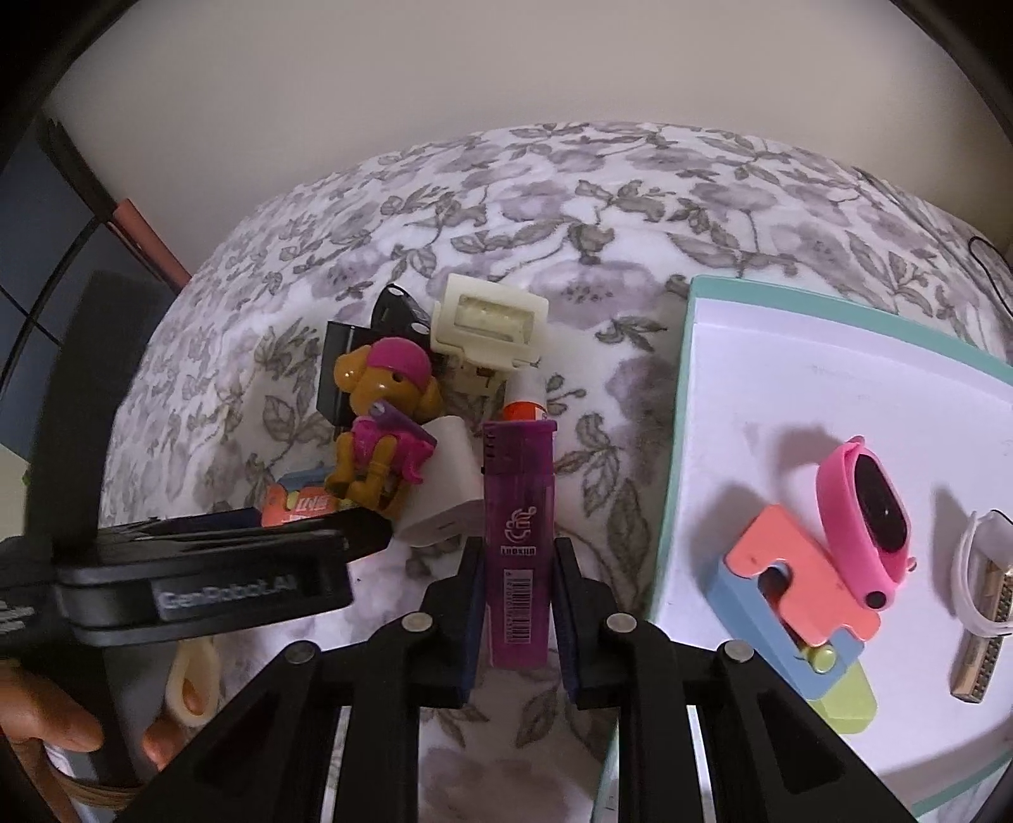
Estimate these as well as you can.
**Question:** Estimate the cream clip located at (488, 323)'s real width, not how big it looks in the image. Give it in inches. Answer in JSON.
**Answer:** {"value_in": 2.1}

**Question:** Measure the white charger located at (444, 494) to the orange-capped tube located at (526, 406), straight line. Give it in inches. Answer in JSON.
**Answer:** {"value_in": 1.9}

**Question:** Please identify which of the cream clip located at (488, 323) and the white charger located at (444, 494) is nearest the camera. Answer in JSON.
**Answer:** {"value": "white charger"}

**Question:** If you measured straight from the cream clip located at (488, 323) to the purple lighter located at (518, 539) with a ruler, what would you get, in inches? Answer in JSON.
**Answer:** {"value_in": 4.2}

